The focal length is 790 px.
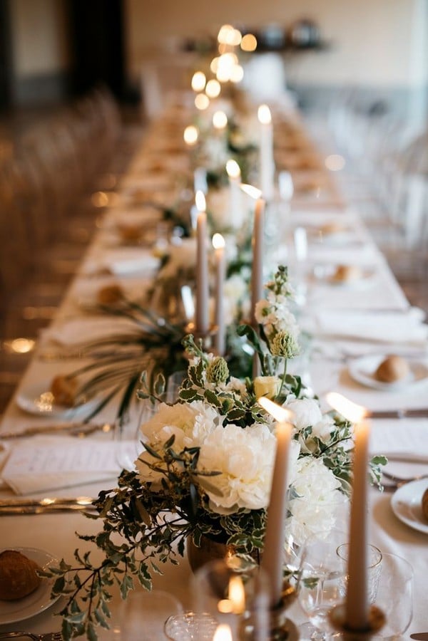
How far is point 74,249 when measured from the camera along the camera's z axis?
4680 mm

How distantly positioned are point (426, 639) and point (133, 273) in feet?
7.04

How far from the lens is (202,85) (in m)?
4.41

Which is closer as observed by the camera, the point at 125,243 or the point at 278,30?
the point at 125,243

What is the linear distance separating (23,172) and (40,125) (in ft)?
29.7

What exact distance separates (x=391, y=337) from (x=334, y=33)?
49.8 feet

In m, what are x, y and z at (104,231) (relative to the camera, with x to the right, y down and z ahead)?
(-0.53, -0.43, 3.81)

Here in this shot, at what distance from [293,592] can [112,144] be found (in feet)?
27.9

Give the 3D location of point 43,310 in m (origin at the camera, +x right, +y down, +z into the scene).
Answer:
(-0.93, -0.05, 4.30)

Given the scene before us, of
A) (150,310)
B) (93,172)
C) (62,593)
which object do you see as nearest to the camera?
(62,593)

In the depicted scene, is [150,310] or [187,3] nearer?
[150,310]

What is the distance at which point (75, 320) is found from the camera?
253 centimetres

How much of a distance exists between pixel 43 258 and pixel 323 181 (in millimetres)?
1827

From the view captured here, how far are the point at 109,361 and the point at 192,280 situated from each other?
36 cm

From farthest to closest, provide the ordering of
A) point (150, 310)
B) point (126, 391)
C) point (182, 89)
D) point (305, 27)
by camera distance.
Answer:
point (305, 27)
point (182, 89)
point (150, 310)
point (126, 391)

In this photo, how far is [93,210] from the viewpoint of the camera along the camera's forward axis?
5883 millimetres

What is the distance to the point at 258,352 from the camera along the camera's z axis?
4.18 ft

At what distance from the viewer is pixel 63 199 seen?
6094 millimetres

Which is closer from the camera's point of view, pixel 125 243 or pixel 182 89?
pixel 125 243

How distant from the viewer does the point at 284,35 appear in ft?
49.4

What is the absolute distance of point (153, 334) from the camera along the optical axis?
6.64ft

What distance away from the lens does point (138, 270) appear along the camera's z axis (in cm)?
307

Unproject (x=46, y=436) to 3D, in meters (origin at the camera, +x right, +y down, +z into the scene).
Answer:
(-0.38, 0.26, 1.76)
